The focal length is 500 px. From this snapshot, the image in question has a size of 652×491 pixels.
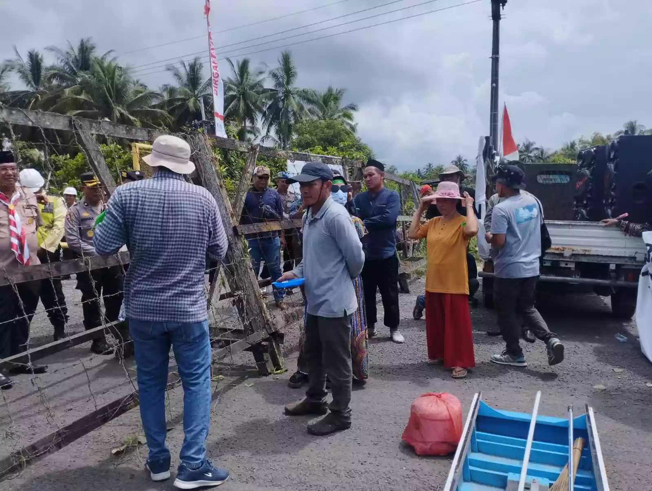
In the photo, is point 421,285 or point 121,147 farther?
point 421,285

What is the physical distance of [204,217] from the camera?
2830 millimetres

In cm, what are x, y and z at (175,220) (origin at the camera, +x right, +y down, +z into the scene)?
(-81, -13, 271)

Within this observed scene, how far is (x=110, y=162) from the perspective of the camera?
1107cm

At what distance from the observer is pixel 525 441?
3.10 meters

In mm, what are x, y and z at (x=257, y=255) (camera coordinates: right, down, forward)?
(-873, 128, 6434)

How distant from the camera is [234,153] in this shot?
10.3 metres

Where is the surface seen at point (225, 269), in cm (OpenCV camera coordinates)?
(-90, 22, 453)

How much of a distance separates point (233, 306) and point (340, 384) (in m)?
1.61

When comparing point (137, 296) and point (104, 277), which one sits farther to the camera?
point (104, 277)

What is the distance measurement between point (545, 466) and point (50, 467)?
297cm

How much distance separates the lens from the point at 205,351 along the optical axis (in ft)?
9.46

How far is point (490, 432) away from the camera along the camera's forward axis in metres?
3.29

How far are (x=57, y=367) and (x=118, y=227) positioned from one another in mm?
3218

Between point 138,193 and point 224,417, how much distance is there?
195 cm

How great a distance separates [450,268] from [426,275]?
9.0 inches

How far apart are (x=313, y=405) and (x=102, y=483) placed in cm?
147

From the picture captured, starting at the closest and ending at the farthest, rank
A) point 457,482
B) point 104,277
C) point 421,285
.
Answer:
point 457,482, point 104,277, point 421,285

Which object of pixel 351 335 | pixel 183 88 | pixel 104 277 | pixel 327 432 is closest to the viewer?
pixel 327 432

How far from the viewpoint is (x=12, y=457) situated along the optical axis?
2.84m

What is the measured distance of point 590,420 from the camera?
3033mm

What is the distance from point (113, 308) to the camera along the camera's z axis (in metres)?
5.48

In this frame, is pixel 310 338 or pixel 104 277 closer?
pixel 310 338
